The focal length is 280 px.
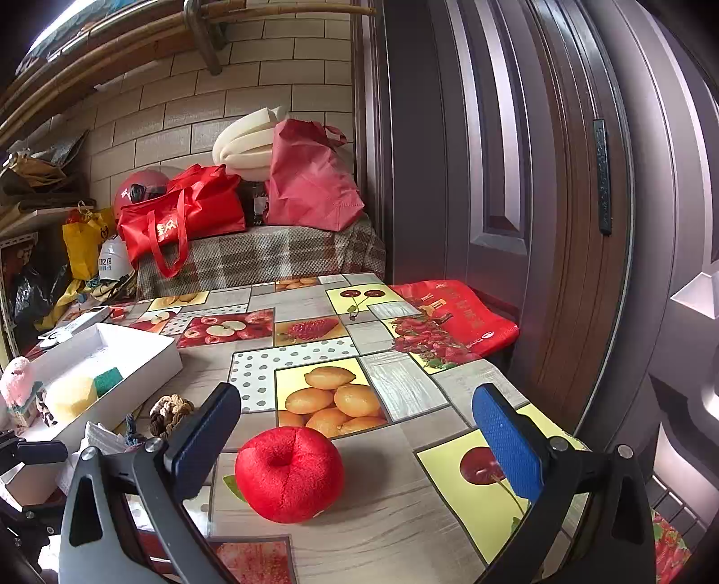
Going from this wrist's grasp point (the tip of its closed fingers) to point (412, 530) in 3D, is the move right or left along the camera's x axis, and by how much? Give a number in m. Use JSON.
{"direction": "right", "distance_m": 0.034}

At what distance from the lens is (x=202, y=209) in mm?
617

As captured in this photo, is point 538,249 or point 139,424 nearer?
point 139,424

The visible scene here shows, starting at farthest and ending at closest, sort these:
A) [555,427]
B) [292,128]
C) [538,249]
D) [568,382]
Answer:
[292,128] → [538,249] → [568,382] → [555,427]

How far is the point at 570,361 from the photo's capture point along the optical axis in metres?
0.29

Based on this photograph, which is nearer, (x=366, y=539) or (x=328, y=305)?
(x=366, y=539)

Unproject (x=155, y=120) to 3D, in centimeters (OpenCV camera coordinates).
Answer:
(-83.3, -76.3, 72.2)

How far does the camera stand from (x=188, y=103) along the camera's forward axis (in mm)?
748

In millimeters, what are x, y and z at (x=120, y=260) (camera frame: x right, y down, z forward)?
(-791, -148, 670)

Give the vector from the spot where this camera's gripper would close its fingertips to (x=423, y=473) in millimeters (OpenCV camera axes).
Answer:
(48, 87, 41)

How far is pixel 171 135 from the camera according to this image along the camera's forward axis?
774 mm

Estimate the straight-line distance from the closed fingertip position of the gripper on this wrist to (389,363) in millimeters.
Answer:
188

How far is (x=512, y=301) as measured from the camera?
0.56 m

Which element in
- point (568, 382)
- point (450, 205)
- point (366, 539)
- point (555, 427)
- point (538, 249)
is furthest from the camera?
point (450, 205)

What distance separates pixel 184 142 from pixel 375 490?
1.22m

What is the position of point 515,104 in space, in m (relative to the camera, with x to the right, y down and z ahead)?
(0.349, -0.439, 0.414)

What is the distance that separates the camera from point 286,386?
0.922 ft

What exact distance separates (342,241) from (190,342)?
1.505 ft

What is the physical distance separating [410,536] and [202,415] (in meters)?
0.14

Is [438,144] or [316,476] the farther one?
[438,144]

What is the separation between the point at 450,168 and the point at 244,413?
2.603ft

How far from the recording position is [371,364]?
314 mm

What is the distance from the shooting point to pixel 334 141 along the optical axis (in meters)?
0.85

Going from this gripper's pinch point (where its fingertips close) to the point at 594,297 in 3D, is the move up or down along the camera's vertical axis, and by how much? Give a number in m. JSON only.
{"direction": "up", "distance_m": 0.045}

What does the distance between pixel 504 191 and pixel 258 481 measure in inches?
26.29

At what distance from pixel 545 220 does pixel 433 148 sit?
1.406ft

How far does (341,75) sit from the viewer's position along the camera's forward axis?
87.3cm
